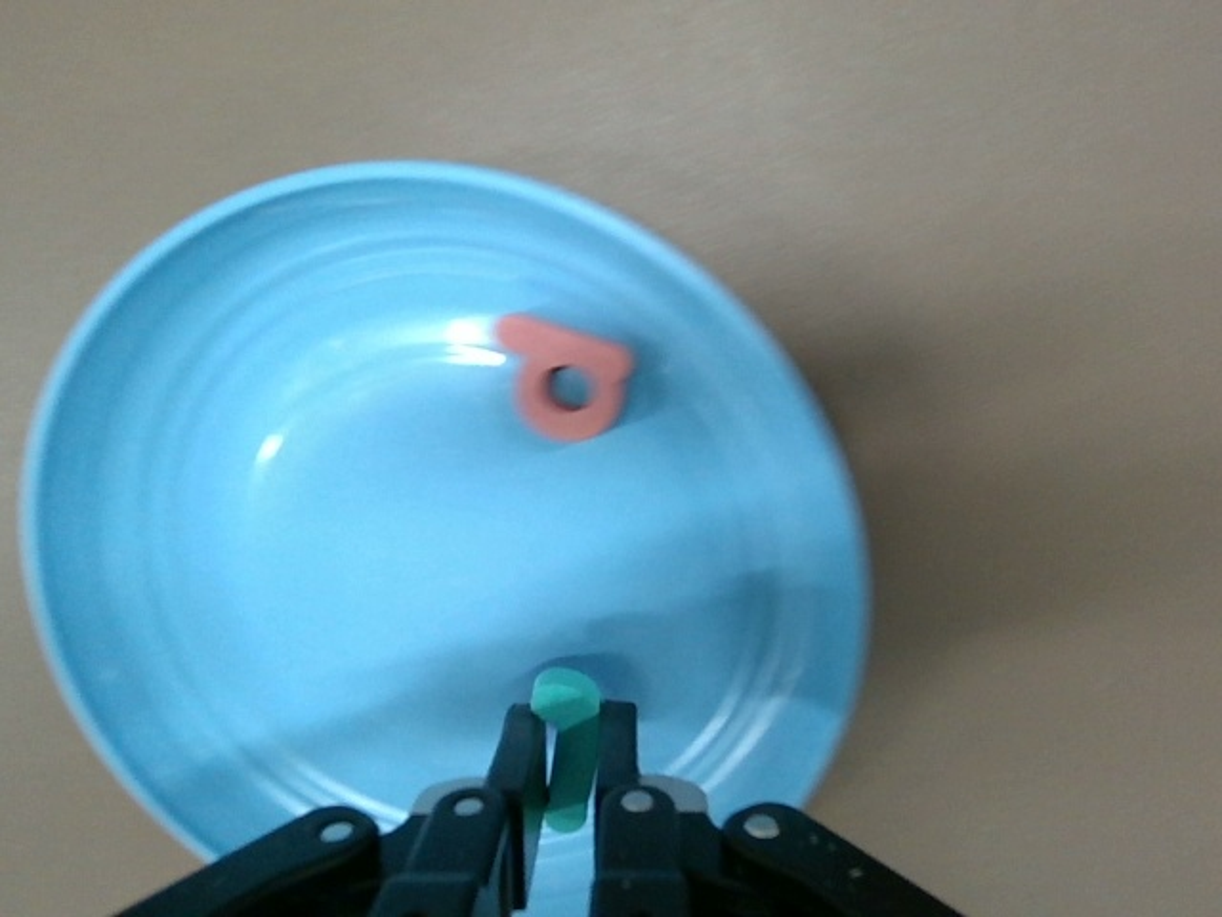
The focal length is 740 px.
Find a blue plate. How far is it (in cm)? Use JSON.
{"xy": [312, 553], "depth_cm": 19.3}
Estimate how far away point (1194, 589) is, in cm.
17.6
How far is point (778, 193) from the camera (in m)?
0.164
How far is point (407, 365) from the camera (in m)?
0.178
